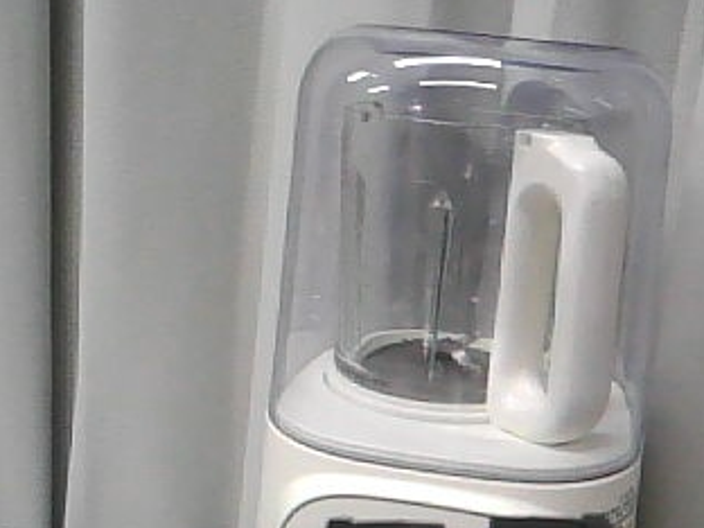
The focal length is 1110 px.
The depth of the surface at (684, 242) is 64.8 centimetres.
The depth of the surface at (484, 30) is 67.6 centimetres.
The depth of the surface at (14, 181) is 74.7 centimetres.
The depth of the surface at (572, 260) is 51.0 centimetres.
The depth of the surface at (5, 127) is 73.9 centimetres.
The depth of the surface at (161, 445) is 76.0 centimetres.
